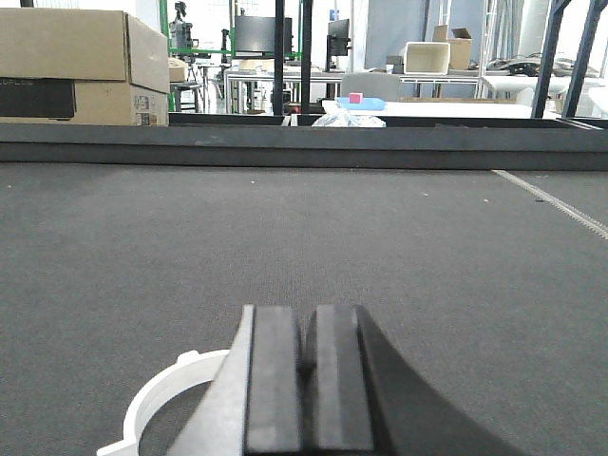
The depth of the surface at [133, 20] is 94.0 cm.
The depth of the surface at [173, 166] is 95.6 cm.
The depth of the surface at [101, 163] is 96.6 cm.
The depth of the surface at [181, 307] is 44.9 cm.
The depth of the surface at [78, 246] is 58.0 cm.
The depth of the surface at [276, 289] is 48.5 cm.
